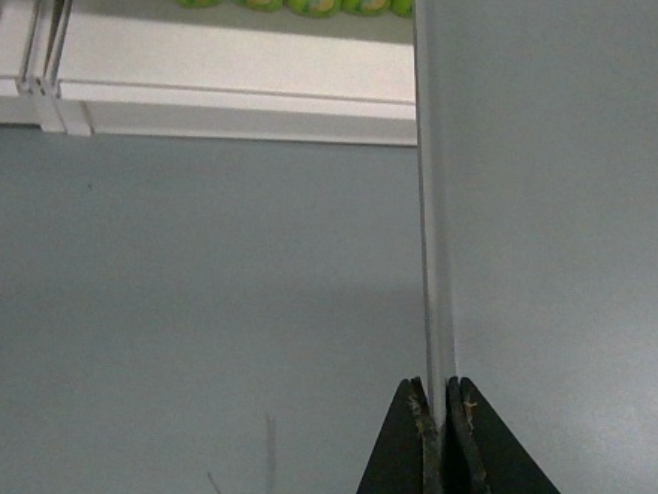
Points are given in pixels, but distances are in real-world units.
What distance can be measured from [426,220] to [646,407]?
0.186 feet

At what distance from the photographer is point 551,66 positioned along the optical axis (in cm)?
13.3

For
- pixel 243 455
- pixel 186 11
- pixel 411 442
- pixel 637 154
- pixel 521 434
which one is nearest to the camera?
pixel 411 442

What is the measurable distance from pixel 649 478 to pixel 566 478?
1.7cm

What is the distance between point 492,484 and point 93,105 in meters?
1.114

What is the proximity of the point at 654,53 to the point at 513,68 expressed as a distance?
35 millimetres

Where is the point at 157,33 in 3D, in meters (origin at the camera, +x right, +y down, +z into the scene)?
(-0.286, -0.360, 1.055)

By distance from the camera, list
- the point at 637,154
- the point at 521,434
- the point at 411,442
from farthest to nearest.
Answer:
the point at 637,154 > the point at 521,434 > the point at 411,442

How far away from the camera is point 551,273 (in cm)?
11.4

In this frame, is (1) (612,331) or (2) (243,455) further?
(2) (243,455)

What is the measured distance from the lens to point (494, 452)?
76 mm

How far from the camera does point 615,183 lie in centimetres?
12.2

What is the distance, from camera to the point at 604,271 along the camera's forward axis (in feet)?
0.379

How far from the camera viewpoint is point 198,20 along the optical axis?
1076mm

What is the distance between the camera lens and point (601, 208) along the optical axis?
120 mm

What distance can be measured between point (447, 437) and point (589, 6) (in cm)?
10.5

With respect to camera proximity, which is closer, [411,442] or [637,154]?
[411,442]

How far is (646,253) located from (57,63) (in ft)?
3.503

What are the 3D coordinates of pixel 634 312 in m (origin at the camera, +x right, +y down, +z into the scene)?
(0.059, 0.013, 0.113)

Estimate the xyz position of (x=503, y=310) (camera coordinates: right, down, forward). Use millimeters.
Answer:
(32, 11, 107)

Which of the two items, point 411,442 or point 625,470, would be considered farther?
point 625,470

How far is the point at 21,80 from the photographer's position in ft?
3.281

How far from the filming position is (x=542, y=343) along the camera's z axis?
0.352ft
